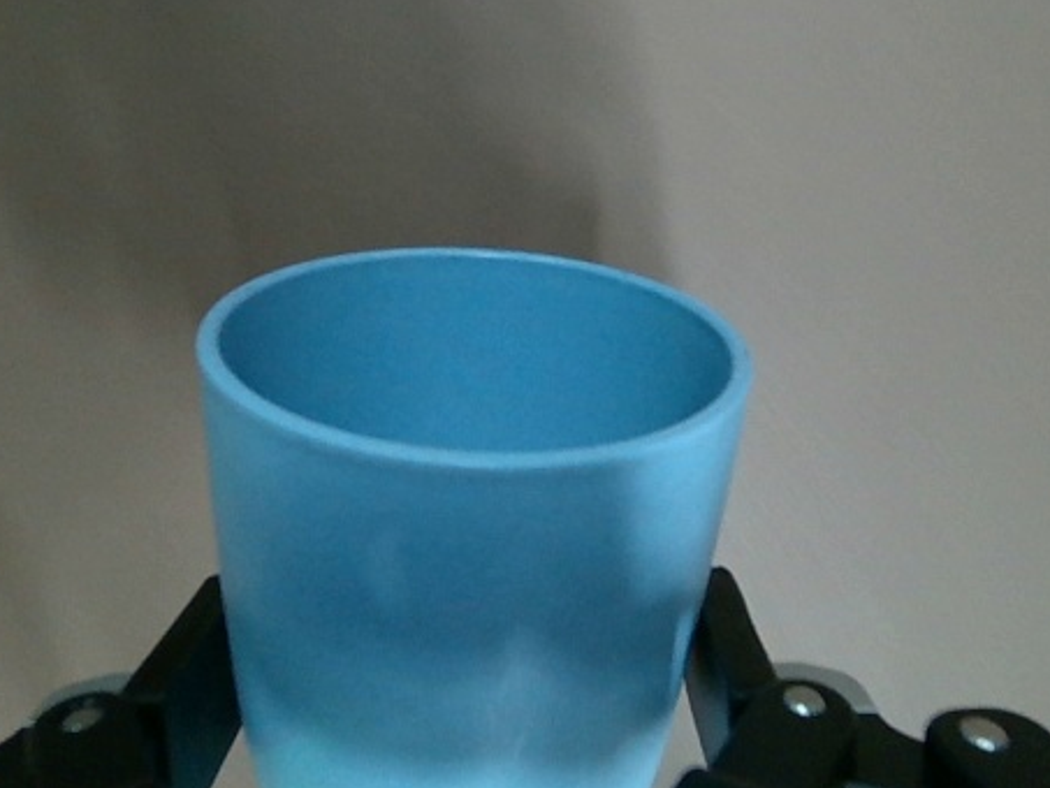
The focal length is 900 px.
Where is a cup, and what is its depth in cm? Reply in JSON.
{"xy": [418, 596], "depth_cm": 10.3}
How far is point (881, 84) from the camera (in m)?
0.194
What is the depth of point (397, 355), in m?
0.158
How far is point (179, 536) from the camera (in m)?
0.207
